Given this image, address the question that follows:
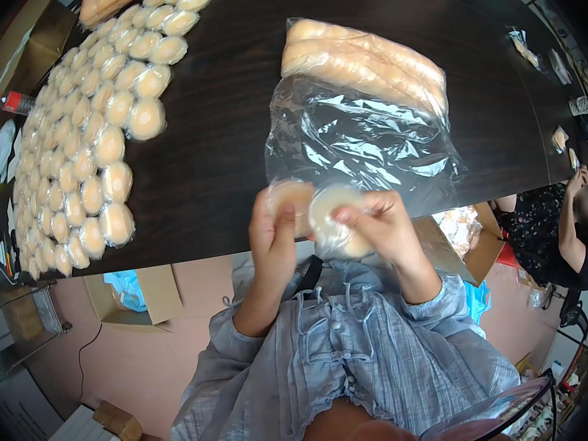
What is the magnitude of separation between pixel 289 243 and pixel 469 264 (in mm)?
976

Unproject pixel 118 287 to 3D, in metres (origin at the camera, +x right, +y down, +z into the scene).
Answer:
(-1.053, 0.396, 1.014)

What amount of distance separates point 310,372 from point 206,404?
0.126 m

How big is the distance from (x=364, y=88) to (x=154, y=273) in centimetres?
108.6

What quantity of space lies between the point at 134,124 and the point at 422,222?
0.893m

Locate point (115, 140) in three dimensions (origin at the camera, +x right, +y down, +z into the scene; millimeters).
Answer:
(-297, -137, 272)

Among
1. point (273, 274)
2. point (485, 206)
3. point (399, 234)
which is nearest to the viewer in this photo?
point (399, 234)

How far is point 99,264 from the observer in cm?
31.0

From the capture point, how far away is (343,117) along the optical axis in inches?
12.01

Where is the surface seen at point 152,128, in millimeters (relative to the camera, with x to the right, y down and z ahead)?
(-218, -145, 280)

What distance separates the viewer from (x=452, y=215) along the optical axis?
0.758 metres

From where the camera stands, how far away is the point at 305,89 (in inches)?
11.84

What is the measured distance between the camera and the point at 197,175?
0.311 meters

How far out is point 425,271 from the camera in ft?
0.744

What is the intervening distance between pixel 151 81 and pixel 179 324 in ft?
3.865

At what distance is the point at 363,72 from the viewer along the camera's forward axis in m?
0.271

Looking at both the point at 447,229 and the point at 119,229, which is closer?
the point at 119,229

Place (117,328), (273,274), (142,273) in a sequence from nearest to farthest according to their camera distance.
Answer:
(273,274)
(142,273)
(117,328)

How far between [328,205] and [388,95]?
0.237 meters

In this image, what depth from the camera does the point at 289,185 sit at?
246 mm

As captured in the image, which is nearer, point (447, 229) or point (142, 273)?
point (447, 229)

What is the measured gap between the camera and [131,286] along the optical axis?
1.015 meters

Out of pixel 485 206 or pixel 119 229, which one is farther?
pixel 485 206
